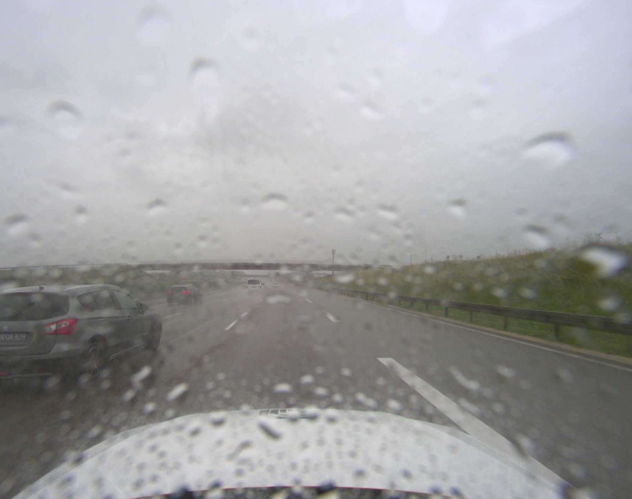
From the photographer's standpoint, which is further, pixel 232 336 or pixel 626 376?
pixel 232 336

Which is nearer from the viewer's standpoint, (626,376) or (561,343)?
(626,376)

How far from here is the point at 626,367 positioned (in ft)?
20.0

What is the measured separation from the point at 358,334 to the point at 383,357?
2946 millimetres

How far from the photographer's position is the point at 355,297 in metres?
30.9

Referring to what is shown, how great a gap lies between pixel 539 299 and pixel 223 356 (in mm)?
14364

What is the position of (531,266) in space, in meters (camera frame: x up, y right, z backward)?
(-0.94, 11.09, -18.90)

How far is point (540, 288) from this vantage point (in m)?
16.3

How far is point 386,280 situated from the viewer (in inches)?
1529

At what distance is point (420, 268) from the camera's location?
3526cm

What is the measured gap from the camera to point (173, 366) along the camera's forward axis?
5.82 metres

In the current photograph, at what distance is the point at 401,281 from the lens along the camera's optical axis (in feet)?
113

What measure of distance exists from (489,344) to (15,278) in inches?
675

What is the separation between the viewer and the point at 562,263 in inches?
672

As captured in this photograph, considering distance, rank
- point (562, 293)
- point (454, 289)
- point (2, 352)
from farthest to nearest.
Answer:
point (454, 289)
point (562, 293)
point (2, 352)

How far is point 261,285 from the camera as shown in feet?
127

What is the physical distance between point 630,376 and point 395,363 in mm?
3388

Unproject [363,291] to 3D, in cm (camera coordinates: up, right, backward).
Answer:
(-533, 589, -4368)

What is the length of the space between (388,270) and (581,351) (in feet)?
127

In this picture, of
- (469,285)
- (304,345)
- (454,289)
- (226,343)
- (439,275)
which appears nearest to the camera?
(304,345)

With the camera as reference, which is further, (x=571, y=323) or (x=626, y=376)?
(x=571, y=323)

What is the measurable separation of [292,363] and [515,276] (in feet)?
54.8

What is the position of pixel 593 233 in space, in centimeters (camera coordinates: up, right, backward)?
(62, 1220, -1656)
